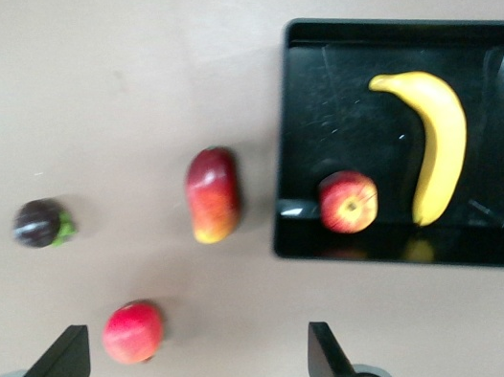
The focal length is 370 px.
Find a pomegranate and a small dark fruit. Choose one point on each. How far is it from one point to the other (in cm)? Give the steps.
Pomegranate: pixel (133, 332), depth: about 49.4 cm
Small dark fruit: pixel (42, 223), depth: about 47.0 cm
Offset in the image plane: about 18.4 cm
Depth offset = 49.4 - 47.0 = 2.4 cm
Distance = sqrt(offset in the image plane^2 + depth offset^2) = sqrt(18.4^2 + 2.4^2) = 18.6 cm
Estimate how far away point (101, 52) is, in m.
0.449
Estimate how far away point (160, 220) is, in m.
0.509
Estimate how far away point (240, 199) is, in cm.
49.3
